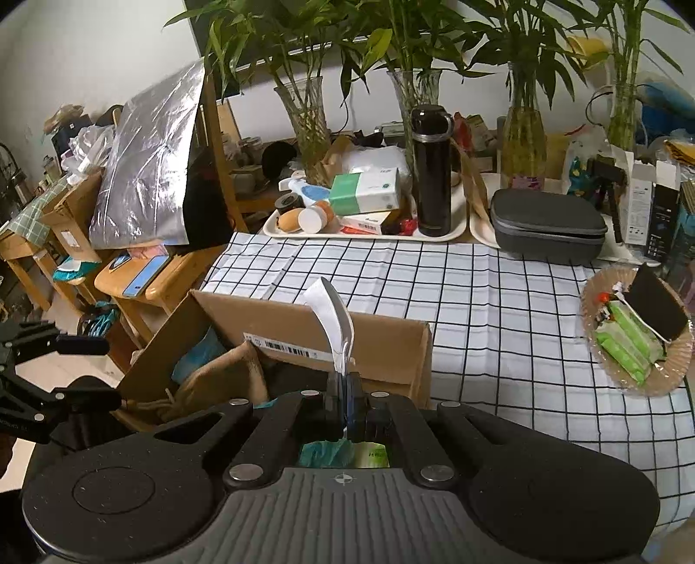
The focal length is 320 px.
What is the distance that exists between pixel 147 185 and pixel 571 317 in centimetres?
99.3

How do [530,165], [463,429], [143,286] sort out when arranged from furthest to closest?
[143,286] → [530,165] → [463,429]

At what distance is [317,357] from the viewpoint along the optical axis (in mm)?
316

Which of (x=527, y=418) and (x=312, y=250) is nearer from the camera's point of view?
(x=527, y=418)

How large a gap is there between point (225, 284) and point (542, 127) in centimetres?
72.1

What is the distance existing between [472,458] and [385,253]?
0.535 meters

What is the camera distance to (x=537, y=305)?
427 mm

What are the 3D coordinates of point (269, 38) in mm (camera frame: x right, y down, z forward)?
(-151, -544, 498)

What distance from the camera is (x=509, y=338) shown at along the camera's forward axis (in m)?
0.401

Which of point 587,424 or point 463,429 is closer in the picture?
point 463,429

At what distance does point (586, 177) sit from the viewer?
492mm

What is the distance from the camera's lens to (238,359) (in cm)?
33.0

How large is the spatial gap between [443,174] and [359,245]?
0.208 meters

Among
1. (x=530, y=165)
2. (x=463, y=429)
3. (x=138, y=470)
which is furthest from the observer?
(x=530, y=165)

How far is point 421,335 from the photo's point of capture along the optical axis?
0.248 m

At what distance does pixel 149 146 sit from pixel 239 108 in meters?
0.658

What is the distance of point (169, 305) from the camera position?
754 mm

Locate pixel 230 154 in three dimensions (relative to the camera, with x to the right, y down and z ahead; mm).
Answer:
(-470, -619, 1216)

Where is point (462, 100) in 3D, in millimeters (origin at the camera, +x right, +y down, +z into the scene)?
(403, -677, 893)

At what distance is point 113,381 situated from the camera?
96.4 centimetres

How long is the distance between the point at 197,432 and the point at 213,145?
3.083ft

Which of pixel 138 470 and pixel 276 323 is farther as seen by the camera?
pixel 276 323

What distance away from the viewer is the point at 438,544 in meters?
0.039
